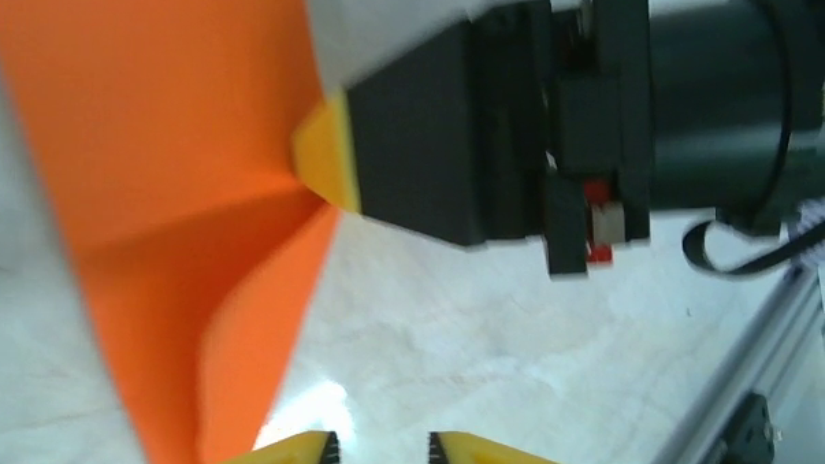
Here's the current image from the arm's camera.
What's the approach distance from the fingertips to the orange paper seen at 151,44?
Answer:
~9.5cm
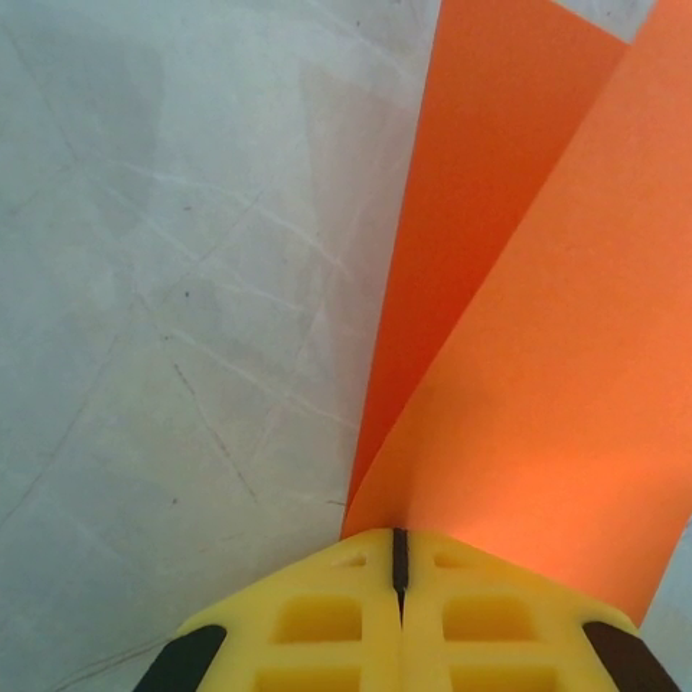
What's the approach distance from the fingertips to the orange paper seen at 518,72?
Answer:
~2.0cm
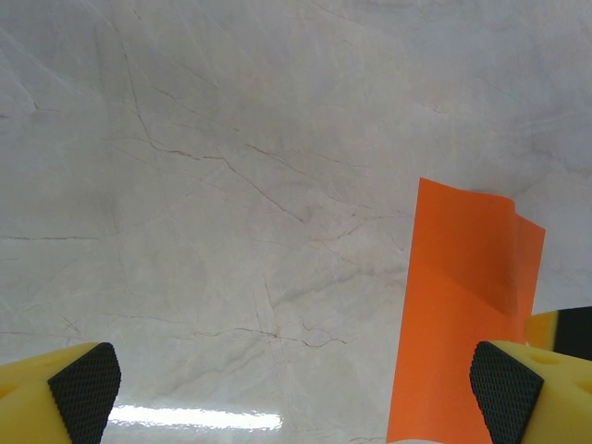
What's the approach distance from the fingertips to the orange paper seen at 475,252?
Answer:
~18.8cm
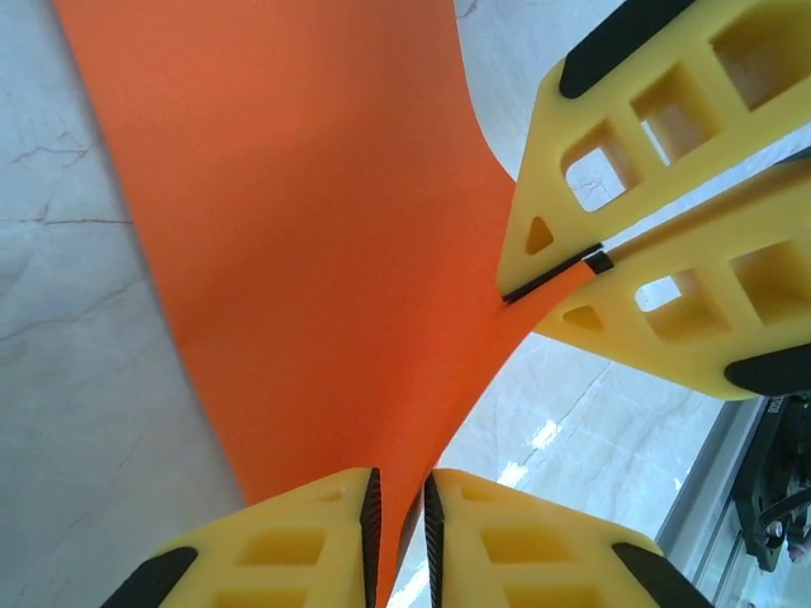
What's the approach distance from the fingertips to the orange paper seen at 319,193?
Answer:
~5.2cm
